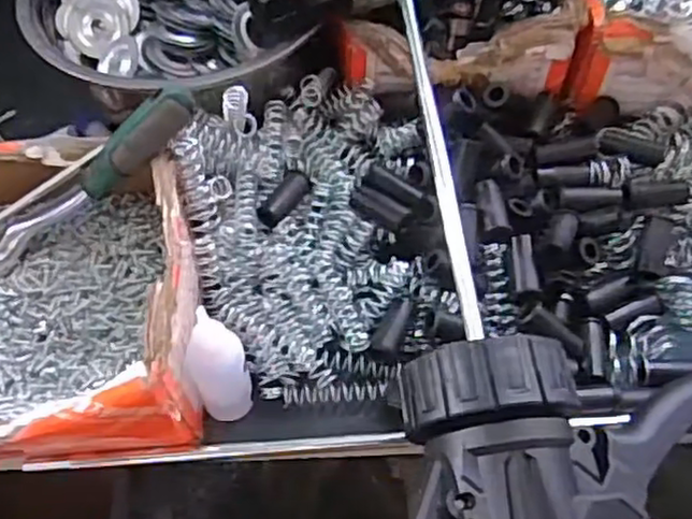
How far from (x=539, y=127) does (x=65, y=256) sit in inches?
10.68

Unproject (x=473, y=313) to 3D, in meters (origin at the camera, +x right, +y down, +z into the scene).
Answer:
(0.053, 0.023, 0.312)

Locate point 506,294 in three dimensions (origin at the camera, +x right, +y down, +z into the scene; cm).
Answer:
(8.1, 1.9, 38.1)

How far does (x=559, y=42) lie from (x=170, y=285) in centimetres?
25.6

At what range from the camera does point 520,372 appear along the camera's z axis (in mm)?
271

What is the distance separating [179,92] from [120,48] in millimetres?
100

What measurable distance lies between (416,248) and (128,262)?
15.2 centimetres

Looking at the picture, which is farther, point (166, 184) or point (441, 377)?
point (166, 184)

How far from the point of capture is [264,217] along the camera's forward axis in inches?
14.82

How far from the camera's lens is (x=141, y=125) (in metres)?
0.350

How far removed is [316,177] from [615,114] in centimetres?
18.3

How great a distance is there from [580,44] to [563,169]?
0.076 metres

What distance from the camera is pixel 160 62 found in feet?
1.370

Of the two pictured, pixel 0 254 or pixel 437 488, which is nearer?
pixel 437 488

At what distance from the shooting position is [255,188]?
0.395 m

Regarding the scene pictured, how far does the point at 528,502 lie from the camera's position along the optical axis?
26.0 centimetres

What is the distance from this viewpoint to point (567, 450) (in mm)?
278

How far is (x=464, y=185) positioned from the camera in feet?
1.308

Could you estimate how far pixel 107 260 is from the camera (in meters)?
0.380

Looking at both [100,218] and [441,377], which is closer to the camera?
[441,377]

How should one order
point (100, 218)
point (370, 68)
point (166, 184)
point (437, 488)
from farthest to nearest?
point (370, 68) > point (100, 218) > point (166, 184) > point (437, 488)

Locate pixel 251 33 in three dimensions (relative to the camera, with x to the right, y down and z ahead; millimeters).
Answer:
(-54, -125, 418)

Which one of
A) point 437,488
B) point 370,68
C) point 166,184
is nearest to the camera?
point 437,488
